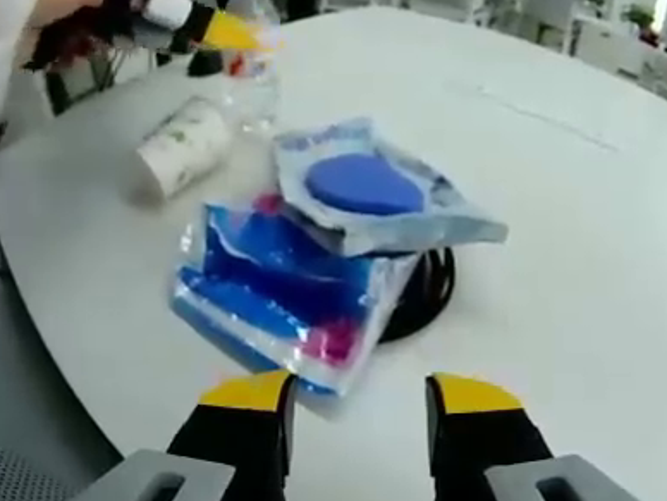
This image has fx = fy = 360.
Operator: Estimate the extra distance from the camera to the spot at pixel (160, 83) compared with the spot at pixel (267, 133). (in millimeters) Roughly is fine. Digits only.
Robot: 113
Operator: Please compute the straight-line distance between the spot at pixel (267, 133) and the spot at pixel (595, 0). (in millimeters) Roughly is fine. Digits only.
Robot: 5884
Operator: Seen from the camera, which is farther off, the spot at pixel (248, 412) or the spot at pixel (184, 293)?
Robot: spot at pixel (184, 293)
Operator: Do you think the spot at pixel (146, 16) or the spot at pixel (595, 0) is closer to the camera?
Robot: spot at pixel (146, 16)
